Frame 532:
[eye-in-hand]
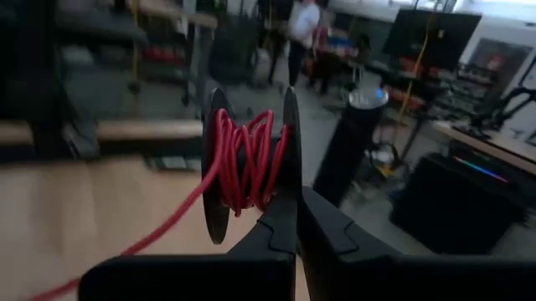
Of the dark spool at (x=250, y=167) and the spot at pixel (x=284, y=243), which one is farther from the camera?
The dark spool at (x=250, y=167) lies farther out.
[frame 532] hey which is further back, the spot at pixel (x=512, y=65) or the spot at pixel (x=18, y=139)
Farther: the spot at pixel (x=512, y=65)
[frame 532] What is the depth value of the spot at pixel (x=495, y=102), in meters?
Somewhere near 2.31 meters.
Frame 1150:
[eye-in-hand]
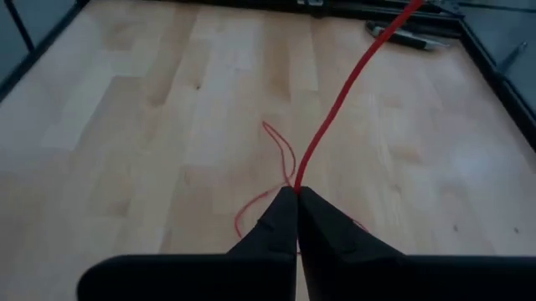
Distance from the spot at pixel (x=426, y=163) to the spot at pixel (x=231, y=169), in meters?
Estimated: 0.25 meters.
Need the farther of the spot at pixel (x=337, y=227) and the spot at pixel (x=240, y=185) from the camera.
The spot at pixel (x=240, y=185) is further.
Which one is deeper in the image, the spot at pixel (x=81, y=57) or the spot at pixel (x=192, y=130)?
The spot at pixel (x=81, y=57) sits farther back.
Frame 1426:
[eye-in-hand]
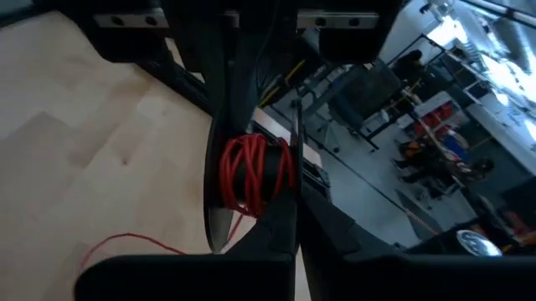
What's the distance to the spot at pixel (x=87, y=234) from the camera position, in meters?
The camera is 0.32 meters from the spot at pixel (x=87, y=234).
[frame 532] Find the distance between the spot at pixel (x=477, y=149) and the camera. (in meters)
Roughly 1.98 meters.
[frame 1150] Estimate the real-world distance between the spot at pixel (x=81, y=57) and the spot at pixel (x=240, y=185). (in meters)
Roughly 0.33 meters in a straight line.
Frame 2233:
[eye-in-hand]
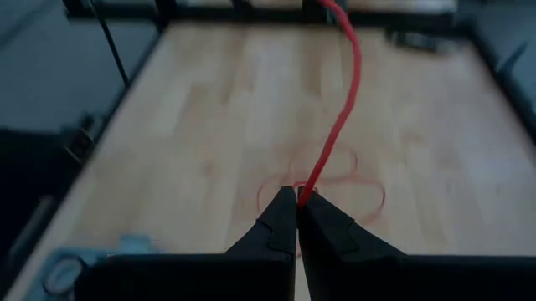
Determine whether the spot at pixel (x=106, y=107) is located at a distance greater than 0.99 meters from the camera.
no
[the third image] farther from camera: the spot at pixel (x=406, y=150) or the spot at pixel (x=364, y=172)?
My answer is the spot at pixel (x=406, y=150).
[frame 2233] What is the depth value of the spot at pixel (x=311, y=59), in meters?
It's 0.59 meters away.
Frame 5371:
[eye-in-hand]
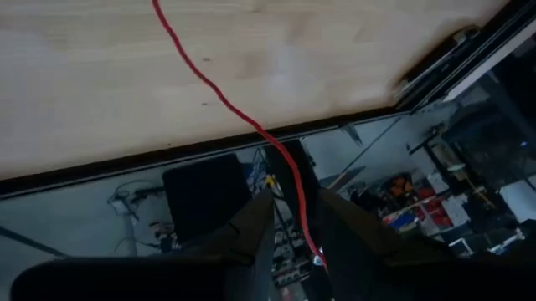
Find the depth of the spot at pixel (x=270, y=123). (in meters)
0.44 meters from the camera.
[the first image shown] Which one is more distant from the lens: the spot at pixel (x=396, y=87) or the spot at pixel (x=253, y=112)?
the spot at pixel (x=253, y=112)
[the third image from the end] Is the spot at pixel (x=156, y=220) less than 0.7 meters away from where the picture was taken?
yes
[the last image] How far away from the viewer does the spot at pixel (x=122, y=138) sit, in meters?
The spot at pixel (x=122, y=138) sits about 0.34 meters away.
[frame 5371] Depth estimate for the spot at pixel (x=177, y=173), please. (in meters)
Maybe 2.07 meters.
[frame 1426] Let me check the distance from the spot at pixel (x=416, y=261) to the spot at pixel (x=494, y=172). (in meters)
Roughly 5.24 meters in a straight line.
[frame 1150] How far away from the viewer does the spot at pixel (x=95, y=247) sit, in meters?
Its depth is about 0.26 meters.
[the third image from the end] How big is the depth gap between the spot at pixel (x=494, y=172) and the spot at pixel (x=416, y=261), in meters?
Looks like 4.02 meters.
